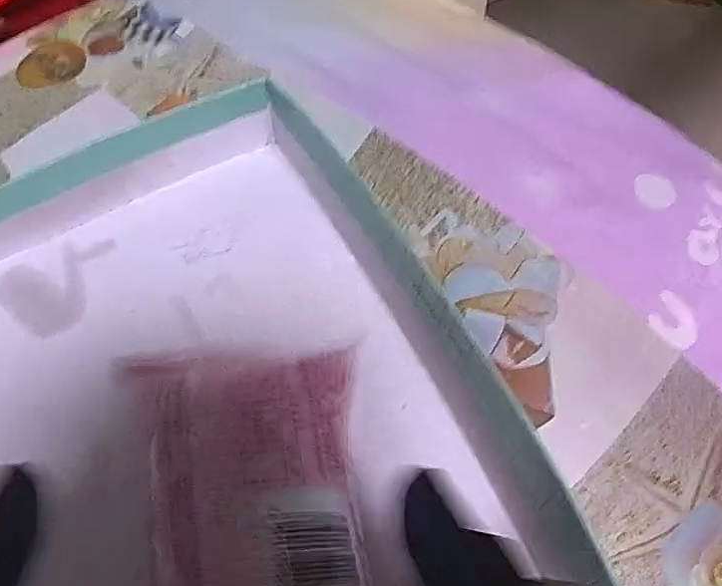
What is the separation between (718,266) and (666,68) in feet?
3.75

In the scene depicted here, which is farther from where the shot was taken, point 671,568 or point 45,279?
point 45,279

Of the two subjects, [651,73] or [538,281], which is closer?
[538,281]

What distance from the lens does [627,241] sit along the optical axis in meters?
0.21

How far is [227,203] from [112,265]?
1.91 inches

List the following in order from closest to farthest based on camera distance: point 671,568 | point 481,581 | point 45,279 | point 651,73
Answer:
point 481,581
point 671,568
point 45,279
point 651,73

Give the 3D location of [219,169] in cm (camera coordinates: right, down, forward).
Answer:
(-5.4, -4.8, 23.1)

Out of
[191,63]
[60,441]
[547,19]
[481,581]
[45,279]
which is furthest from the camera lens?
[547,19]

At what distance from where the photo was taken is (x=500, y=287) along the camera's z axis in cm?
18.9

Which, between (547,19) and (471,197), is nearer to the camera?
(471,197)

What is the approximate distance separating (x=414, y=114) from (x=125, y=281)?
138 millimetres

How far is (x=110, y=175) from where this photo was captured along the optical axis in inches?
8.37

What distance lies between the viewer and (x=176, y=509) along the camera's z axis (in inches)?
6.17

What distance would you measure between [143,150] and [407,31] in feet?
0.52

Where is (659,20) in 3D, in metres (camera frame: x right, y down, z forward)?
(0.746, -0.630, 1.238)

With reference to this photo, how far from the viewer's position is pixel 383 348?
187 millimetres

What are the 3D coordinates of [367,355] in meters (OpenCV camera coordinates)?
(0.002, 0.019, 0.186)

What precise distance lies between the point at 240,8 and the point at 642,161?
0.22m

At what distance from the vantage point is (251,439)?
0.17 meters

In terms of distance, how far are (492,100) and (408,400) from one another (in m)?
0.15

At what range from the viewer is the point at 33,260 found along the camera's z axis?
0.21m

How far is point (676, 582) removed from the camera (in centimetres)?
14.0

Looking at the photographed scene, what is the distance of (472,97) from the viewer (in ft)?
0.86
